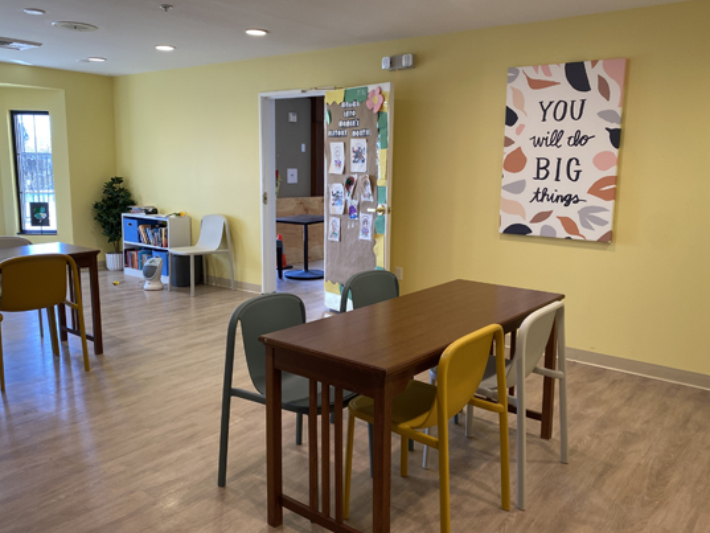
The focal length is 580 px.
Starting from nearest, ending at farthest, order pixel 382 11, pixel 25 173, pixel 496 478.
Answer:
pixel 496 478, pixel 382 11, pixel 25 173

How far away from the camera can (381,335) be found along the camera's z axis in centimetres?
225

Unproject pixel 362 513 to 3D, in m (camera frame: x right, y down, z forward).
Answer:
(0.03, 1.00, 2.37)

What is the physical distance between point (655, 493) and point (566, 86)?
272 cm

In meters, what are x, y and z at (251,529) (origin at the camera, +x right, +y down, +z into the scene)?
(-0.40, 1.02, 2.26)

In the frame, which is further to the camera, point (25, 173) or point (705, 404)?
point (25, 173)

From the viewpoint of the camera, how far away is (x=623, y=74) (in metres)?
3.84

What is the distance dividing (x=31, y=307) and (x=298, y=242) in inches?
186

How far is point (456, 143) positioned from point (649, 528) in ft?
10.3

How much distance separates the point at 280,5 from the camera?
3.91 m

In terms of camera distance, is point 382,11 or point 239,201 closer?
point 382,11

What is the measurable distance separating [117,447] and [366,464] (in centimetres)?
123

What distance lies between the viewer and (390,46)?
4.95 m

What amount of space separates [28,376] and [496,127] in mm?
3717

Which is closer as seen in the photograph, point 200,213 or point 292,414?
point 292,414

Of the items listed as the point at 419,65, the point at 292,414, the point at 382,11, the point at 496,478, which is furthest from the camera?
the point at 419,65

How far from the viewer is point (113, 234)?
7.44 meters

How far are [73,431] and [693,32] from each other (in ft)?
14.1

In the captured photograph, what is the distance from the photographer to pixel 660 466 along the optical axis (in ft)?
9.12

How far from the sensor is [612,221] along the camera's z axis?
4037 mm

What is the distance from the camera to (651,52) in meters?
3.77

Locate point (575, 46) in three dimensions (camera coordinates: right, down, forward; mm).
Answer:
(1530, -1521, 4038)

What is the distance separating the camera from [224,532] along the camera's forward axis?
87.9 inches
